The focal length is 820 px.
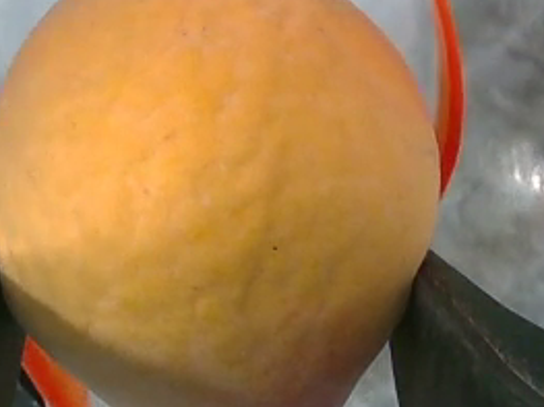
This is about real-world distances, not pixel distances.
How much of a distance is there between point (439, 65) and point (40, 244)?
16.4 cm

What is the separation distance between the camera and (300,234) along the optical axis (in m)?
0.11

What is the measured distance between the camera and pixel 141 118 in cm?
10.5

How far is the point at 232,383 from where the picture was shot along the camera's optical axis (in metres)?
0.11

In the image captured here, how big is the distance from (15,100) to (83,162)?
1.9 centimetres

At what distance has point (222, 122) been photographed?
10.5cm

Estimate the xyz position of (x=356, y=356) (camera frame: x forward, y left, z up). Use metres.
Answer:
(0.121, -0.012, -0.022)

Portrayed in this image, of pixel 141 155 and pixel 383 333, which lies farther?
pixel 383 333

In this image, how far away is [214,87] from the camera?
0.11 meters

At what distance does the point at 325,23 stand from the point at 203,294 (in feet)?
0.14

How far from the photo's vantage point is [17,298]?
119mm

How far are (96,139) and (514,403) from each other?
6.0cm

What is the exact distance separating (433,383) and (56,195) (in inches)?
2.24

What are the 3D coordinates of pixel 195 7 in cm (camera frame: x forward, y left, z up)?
(11.1, 1.1, 2.7)

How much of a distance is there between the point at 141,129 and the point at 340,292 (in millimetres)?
35

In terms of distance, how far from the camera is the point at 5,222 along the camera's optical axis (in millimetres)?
115

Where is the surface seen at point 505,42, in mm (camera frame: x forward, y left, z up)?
(233, -67, 46)

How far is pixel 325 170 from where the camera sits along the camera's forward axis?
0.356ft

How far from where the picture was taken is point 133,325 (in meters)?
0.11
